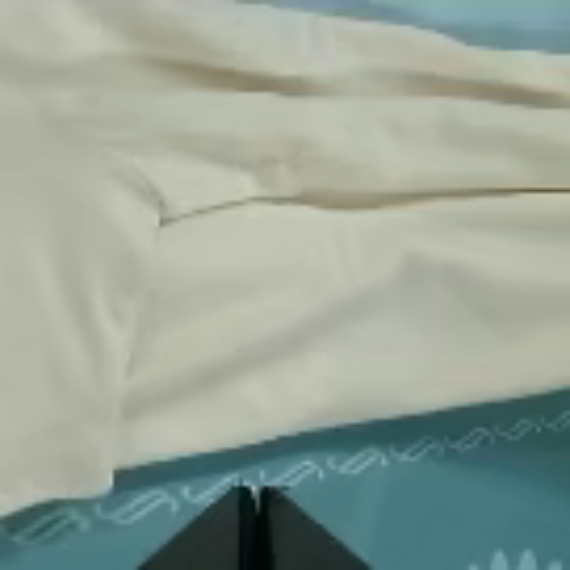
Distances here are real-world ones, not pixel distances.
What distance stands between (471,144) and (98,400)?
0.226 m

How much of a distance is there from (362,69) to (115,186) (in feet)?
0.443

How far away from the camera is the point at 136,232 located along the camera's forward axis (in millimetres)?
352

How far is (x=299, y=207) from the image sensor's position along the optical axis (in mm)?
401

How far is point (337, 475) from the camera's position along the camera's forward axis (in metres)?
0.400

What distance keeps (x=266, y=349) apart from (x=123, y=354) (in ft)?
0.204

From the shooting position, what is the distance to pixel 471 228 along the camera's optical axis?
1.530ft

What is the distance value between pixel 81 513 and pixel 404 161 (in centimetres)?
21.0

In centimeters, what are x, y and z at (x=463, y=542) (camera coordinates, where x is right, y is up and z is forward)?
(8.0, -11.5, 44.3)

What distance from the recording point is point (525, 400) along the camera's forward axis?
1.580 ft

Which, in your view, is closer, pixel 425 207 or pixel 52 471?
pixel 52 471

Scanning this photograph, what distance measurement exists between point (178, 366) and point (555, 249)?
23.2cm

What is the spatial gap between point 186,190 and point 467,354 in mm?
162

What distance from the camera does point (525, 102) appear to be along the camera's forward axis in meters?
0.506

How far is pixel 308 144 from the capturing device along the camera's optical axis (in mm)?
408

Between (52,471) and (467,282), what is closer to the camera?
(52,471)

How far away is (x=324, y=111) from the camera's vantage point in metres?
0.415

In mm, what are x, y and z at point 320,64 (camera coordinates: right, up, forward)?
(14, 89, 417)

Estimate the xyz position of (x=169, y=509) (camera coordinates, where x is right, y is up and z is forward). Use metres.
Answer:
(-0.040, -0.079, 0.348)

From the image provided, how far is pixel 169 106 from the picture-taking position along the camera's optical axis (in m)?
0.368
